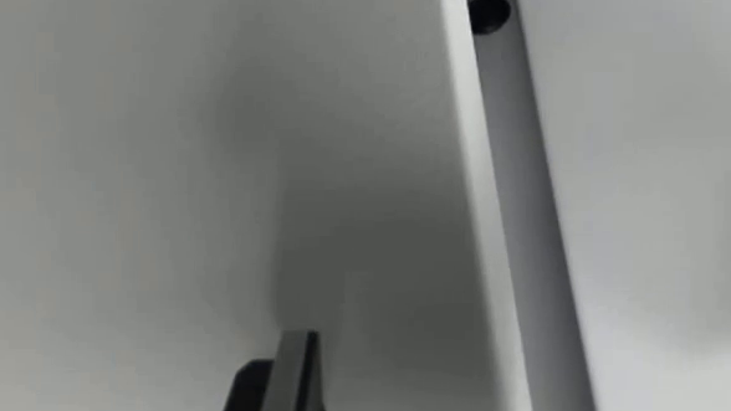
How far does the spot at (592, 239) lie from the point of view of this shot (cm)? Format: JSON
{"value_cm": 22.5}

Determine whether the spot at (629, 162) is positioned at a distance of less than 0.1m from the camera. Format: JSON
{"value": false}

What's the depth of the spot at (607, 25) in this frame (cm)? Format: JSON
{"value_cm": 23.9}

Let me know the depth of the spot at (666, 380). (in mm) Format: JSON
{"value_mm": 209}

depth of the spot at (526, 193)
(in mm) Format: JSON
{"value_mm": 237}

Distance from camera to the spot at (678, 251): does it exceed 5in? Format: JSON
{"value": true}

